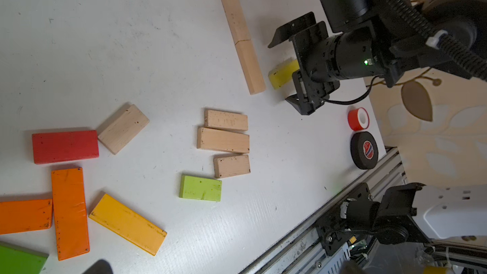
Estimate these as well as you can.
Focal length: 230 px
Question: Tell me how long the yellow plank at (x=110, y=213) is, end to end. [inches] No need to be exact.
Answer: The length of the yellow plank at (x=110, y=213) is about 3 in.

Question: If I'm looking through this camera, how far away is the orange block at (x=69, y=206)? [inches] No need to be exact.
Answer: The range from the camera to the orange block at (x=69, y=206) is 10 in.

